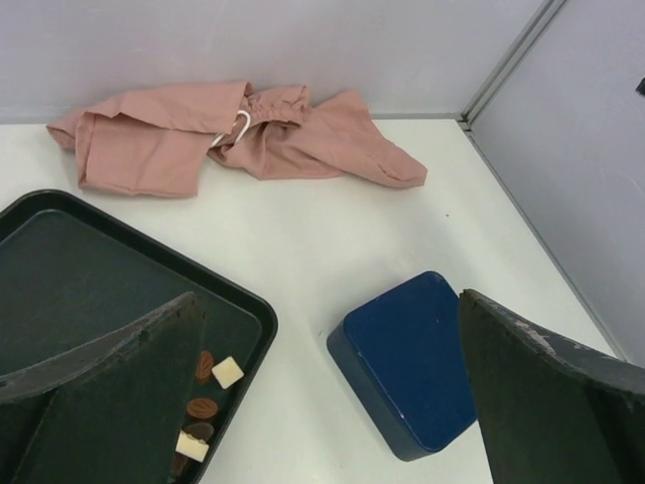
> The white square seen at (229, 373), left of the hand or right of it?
left
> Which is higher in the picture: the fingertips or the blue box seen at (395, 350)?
The fingertips.
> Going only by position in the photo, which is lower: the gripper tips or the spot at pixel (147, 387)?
The spot at pixel (147, 387).
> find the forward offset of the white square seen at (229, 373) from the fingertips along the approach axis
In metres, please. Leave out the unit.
0.117
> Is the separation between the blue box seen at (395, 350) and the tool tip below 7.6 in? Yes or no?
No.
